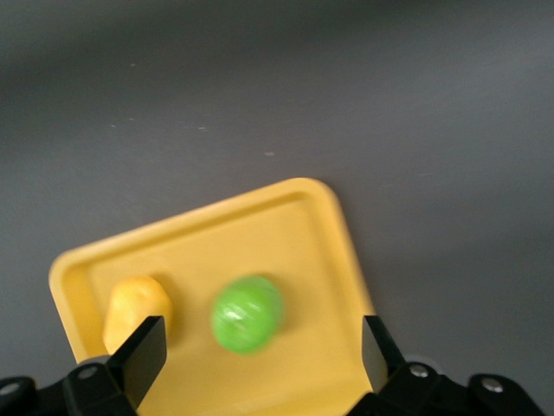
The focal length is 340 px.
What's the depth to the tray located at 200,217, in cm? approximately 35.4 centimeters
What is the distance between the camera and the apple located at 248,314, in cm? approximately 31.9 centimeters
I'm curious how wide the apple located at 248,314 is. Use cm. approximately 8.1 centimeters
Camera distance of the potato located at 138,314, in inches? approximately 13.4 inches
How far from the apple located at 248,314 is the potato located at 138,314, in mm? approximately 116 millimeters
